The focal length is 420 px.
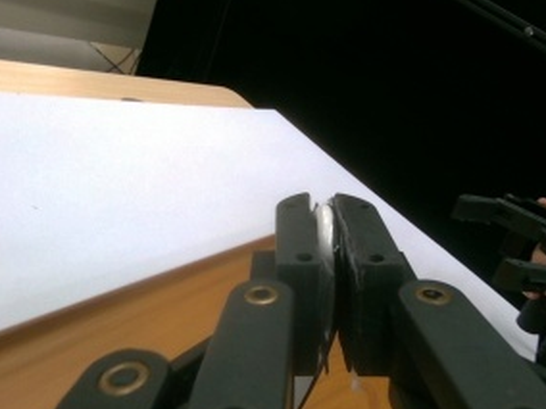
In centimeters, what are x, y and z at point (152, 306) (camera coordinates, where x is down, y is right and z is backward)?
(6.3, -7.4, -26.0)

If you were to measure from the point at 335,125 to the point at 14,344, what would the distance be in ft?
4.12

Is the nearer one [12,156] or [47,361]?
[47,361]

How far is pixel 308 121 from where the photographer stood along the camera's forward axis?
1423mm

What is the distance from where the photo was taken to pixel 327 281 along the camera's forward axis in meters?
0.09

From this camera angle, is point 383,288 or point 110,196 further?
point 110,196

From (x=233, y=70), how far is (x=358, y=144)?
1.856 feet

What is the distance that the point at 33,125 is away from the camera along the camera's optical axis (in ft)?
1.15

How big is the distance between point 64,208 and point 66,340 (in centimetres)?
11.1

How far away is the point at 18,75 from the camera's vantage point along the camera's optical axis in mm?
436

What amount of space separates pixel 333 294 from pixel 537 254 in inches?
14.08

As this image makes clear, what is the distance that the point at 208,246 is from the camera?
13.30 inches

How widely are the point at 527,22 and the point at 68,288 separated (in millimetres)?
1199

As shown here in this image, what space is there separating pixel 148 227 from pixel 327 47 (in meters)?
1.18

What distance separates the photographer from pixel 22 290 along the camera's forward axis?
0.23 m

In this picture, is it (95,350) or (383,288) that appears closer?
(383,288)

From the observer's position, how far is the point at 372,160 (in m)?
1.32

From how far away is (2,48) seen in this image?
1462 millimetres

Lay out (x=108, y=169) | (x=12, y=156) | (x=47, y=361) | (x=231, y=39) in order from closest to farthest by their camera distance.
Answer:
(x=47, y=361), (x=12, y=156), (x=108, y=169), (x=231, y=39)

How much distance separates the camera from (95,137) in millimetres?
380

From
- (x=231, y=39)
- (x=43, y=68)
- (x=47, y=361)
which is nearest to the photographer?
(x=47, y=361)

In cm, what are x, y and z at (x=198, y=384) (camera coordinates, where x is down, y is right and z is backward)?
(2.2, -0.9, -5.1)

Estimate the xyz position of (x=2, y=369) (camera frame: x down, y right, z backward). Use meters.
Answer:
(0.076, -0.124, -0.193)
